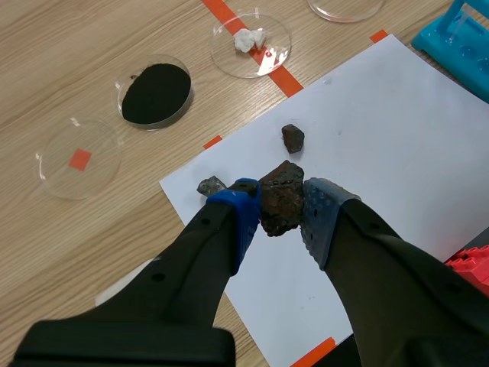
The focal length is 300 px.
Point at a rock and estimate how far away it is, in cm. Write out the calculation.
Location: (283, 193)
Endpoints: (262, 198), (302, 198)
Size in the image = 302 - 262 = 40 px
Actual size: about 1.9 cm
Depth = focal length * actual size / size in the image = 300 * 1.9 / 40 = 14.2 cm
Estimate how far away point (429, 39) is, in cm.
29.8
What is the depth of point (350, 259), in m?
0.11
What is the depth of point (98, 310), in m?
0.07
